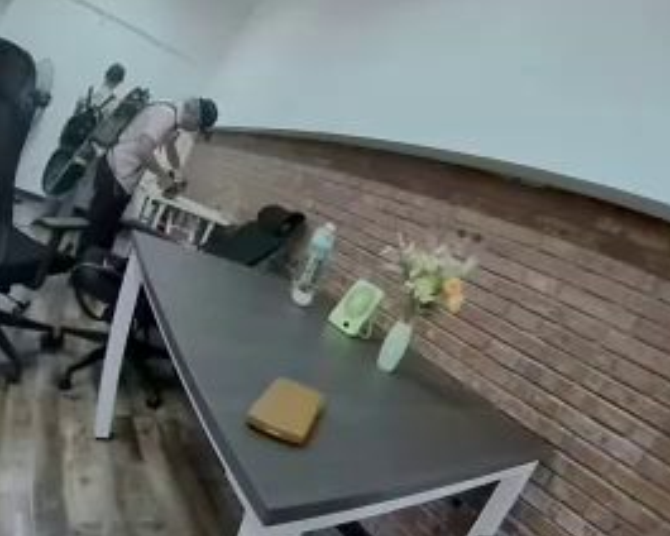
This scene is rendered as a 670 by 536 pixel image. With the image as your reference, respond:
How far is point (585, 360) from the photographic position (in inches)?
32.47

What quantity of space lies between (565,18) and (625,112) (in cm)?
54.1

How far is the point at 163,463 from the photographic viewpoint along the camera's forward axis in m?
1.377

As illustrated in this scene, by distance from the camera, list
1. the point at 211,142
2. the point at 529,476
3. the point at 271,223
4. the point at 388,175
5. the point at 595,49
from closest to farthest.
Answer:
the point at 529,476, the point at 595,49, the point at 388,175, the point at 271,223, the point at 211,142

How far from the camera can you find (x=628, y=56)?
88.1 cm

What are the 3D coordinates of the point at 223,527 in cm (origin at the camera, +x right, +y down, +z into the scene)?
(-43.0, 82.9, 114.6)

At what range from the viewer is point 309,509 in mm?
367

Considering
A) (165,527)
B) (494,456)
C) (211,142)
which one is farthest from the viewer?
(211,142)

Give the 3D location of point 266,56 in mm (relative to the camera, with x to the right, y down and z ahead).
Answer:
(-676, -1862, 3464)

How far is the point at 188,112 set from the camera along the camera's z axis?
264.6 centimetres

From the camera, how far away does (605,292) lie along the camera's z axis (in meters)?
0.843

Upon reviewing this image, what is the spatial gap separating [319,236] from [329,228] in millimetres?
44

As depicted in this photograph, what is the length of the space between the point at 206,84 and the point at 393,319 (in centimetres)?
462.2

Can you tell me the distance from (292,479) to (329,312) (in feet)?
3.193

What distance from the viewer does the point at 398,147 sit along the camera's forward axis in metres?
1.603

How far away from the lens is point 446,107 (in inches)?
55.17

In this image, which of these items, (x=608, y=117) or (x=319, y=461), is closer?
(x=319, y=461)

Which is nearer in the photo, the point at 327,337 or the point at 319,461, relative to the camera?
the point at 319,461

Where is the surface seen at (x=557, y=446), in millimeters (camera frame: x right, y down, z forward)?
(562, 462, 800)

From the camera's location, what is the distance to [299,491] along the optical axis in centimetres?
37.7

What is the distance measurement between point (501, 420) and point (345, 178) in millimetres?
1460

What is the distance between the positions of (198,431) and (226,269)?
816 mm

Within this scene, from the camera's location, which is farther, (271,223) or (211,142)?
(211,142)
